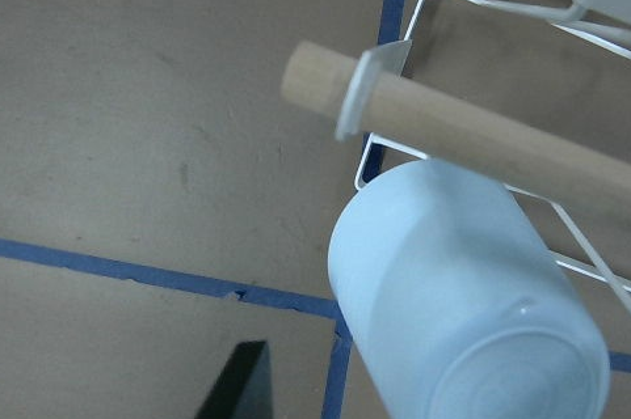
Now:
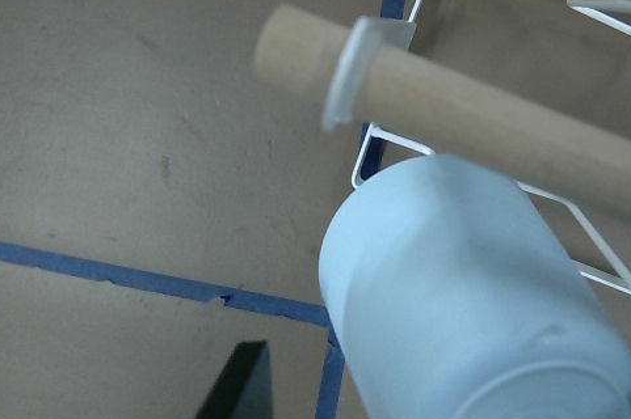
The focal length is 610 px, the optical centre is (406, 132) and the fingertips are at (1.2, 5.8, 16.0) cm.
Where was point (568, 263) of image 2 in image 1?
[541, 250]
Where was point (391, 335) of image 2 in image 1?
[392, 314]
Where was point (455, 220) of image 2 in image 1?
[446, 215]
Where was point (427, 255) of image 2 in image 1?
[421, 246]
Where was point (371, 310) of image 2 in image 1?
[374, 294]
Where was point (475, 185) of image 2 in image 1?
[465, 185]
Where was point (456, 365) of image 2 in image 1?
[445, 333]
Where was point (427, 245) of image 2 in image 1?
[421, 237]
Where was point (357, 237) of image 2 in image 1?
[360, 233]
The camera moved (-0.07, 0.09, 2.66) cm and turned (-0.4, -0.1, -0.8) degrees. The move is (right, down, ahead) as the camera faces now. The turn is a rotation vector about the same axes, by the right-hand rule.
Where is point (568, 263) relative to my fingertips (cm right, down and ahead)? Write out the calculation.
In image 1: (541, 250)
Lens distortion: small
Without the rotation = (541, 250) rotated by (0.4, 0.1, 0.8) degrees = (540, 248)
Shift in x = 540 - 568 = -28 px
Pixels from centre = 540 - 406 = 134 px
Depth = (focal length * move right - pixels from centre * move ahead) / shift = (610 * (-0.07) - 134 * 2.66) / (-28) = (-42.7 - 356.44) / (-28) = -399.14 / (-28) = 14.3 cm
Right of the camera = (x - centre x) * depth / focal length = (568 - 406) * 14.3 / 610 = 3.8 cm
Down from the camera = (y - centre y) * depth / focal length = (263 - 132) * 14.3 / 610 = 3.1 cm
From the fingertips = (right, down, depth) - fingertips = (3.8, 3.1, 14.3) - (1.2, 5.8, 16.0) = (2.6, -2.7, -1.7) cm
Is that point where the fingertips would close? no
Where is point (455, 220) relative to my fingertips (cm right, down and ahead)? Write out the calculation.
In image 1: (446, 215)
Lens distortion: small
Without the rotation = (446, 215) rotated by (0.4, 0.1, 0.8) degrees = (446, 211)
Shift in x = 446 - 455 = -9 px, too small to triangulate
Depth by eye: about 15.6 cm
Right of the camera = (x - centre x) * depth / focal length = (455 - 406) * 15.6 / 610 = 1.3 cm
Down from the camera = (y - centre y) * depth / focal length = (220 - 132) * 15.6 / 610 = 2.3 cm
From the fingertips = (right, down, depth) - fingertips = (1.3, 2.3, 15.6) - (1.2, 5.8, 16.0) = (0.1, -3.5, -0.4) cm
Is that point where the fingertips would close? no
